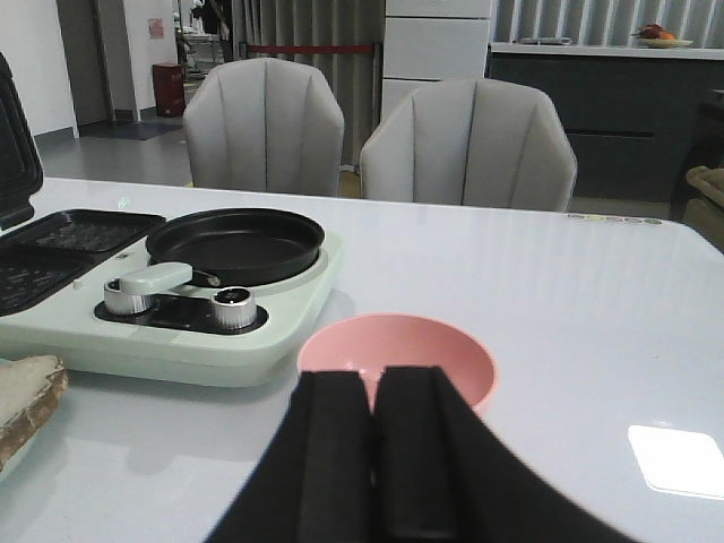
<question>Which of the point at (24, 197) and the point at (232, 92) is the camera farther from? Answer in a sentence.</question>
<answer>The point at (232, 92) is the farther one.</answer>
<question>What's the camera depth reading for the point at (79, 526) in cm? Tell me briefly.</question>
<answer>Looks like 31.4 centimetres.</answer>
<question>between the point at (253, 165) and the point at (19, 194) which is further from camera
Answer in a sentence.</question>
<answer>The more distant is the point at (253, 165).</answer>
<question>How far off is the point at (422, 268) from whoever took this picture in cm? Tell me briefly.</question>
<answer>66.7 centimetres or so.</answer>
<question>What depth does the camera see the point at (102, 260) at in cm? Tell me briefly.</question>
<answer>Approximately 51.4 centimetres.</answer>
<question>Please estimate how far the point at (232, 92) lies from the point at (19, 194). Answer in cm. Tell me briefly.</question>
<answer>122.2 centimetres</answer>
